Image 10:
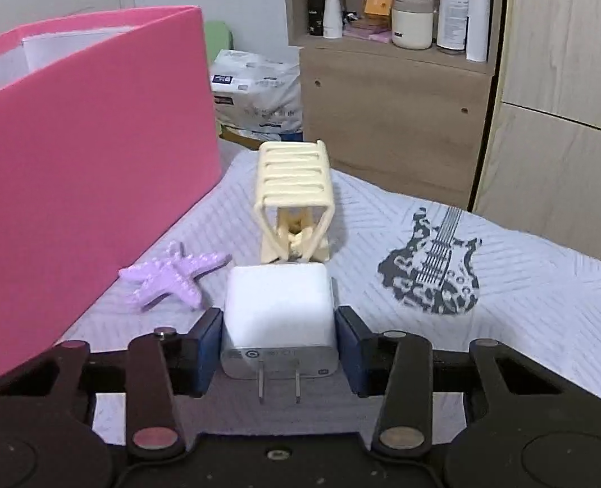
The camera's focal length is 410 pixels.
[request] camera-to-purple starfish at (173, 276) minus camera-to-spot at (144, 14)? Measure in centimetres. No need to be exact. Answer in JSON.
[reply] {"answer_cm": -3}
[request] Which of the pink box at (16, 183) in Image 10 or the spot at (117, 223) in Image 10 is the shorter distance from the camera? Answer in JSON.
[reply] {"answer": "pink box at (16, 183) in Image 10"}
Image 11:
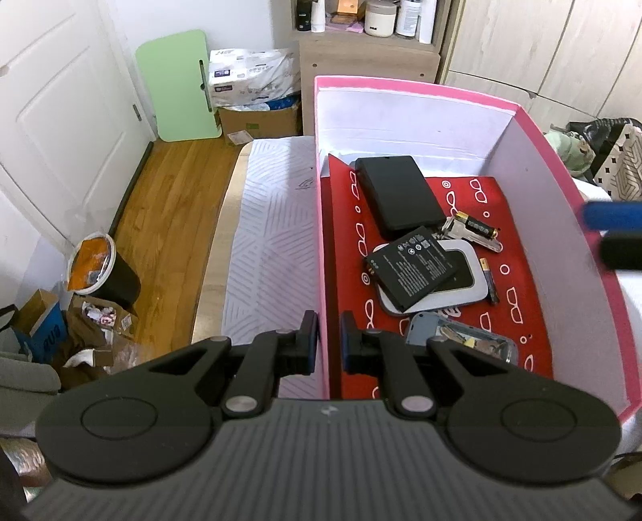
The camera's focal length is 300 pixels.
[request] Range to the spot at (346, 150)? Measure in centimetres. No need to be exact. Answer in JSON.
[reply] {"answer_cm": 29}
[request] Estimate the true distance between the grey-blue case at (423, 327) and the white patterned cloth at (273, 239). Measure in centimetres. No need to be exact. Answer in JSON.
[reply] {"answer_cm": 14}
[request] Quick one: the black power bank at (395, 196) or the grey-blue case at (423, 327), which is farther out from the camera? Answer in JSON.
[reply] {"answer": "black power bank"}
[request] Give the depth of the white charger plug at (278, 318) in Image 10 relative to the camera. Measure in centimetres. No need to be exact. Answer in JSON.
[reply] {"answer_cm": 12}
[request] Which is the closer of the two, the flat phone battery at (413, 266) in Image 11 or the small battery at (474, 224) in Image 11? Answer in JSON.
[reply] {"answer": "flat phone battery"}
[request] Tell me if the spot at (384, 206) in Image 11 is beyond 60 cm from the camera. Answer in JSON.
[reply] {"answer": false}
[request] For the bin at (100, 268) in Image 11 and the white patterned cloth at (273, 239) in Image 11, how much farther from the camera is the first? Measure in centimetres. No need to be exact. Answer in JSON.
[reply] {"answer_cm": 46}
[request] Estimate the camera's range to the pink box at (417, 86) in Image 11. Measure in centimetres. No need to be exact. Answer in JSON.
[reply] {"answer_cm": 24}
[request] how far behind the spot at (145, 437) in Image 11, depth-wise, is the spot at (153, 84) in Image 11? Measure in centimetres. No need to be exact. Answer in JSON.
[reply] {"answer_cm": 101}
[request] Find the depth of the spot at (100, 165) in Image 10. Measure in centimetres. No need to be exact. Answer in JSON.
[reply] {"answer_cm": 17}
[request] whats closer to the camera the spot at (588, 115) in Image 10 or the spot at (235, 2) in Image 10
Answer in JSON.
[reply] {"answer": "spot at (588, 115) in Image 10"}
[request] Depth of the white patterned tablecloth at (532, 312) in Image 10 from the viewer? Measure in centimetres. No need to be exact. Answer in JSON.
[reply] {"answer_cm": 17}
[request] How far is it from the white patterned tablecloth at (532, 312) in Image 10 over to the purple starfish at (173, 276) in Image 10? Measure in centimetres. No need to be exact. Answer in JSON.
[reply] {"answer_cm": 17}
